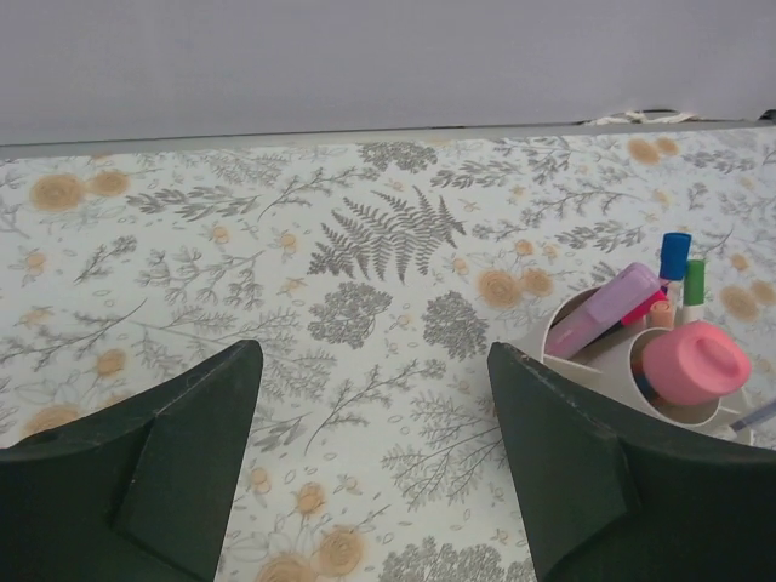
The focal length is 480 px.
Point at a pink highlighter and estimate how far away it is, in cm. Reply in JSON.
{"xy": [695, 361], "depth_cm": 24.8}
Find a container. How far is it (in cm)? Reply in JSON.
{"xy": [582, 364], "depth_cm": 31.8}
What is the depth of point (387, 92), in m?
0.480
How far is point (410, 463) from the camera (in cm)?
34.7
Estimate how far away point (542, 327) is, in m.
0.317
